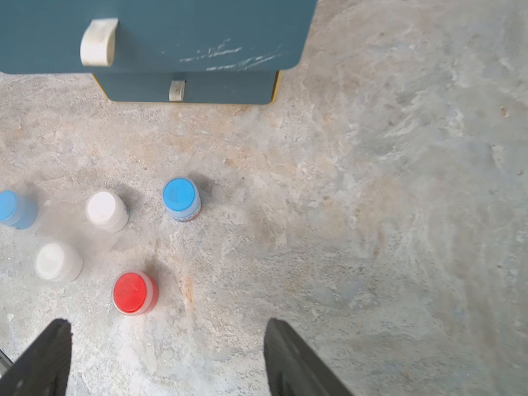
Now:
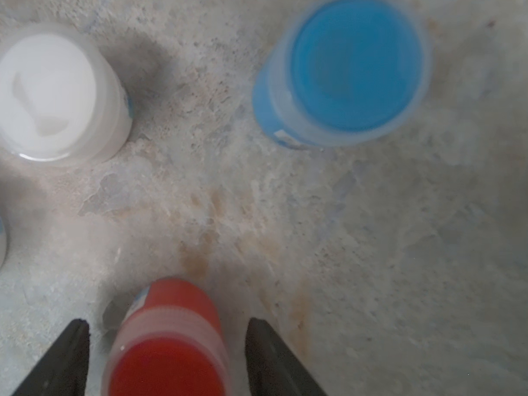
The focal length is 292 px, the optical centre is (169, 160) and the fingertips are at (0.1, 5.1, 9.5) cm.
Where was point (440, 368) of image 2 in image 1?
[242, 302]
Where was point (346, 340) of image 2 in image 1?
[206, 294]
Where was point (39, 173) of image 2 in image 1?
[96, 238]
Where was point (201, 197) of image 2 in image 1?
[152, 242]
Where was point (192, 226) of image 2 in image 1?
[149, 252]
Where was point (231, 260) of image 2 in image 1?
[163, 264]
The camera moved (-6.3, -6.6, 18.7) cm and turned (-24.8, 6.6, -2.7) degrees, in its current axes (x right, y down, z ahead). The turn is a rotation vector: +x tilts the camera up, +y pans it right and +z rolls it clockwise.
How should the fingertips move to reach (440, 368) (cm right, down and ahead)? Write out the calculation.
Same point in image 1: (242, 302)
Lens distortion: small
Corrected for the turn = (242, 302) rotated by (24.8, -6.6, 2.7) degrees = (198, 166)
Disparity in x = 198 - 440 = -242 px
Pixels from centre = 198 - 169 = 29 px
Depth = (focal length × move right - pixels from centre × move ahead) / disparity = (292 × (-6.3) - 29 × 18.7) / (-242) = (-1839.6 - 542.3) / (-242) = -2381.9 / (-242) = 9.8 cm
Right of the camera ≈ 9.2 cm
Down from the camera ≈ 6.5 cm
From the fingertips = (right, down, depth) - fingertips = (9.2, 6.5, 9.8) - (0.1, 5.1, 9.5) = (9.1, 1.4, 0.3) cm
Between the fingers? no
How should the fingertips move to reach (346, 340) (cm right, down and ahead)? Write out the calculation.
Same point in image 1: (206, 294)
Lens distortion: small
Corrected for the turn = (206, 294) rotated by (24.8, -6.6, 2.7) degrees = (167, 159)
Disparity in y = 159 - 340 = -181 px
Pixels from centre = 159 - 160 = -1 px
Depth = (focal length × move down - pixels from centre × move ahead) / disparity = (292 × (-6.6) - (-1) × 18.7) / (-181) = (-1927.2 - (-18.7)) / (-181) = -1908.5 / (-181) = 10.5 cm
Right of the camera ≈ 6.3 cm
Down from the camera ≈ 6.0 cm
From the fingertips = (right, down, depth) - fingertips = (6.3, 6.0, 10.5) - (0.1, 5.1, 9.5) = (6.2, 0.9, 1.0) cm
Between the fingers? no
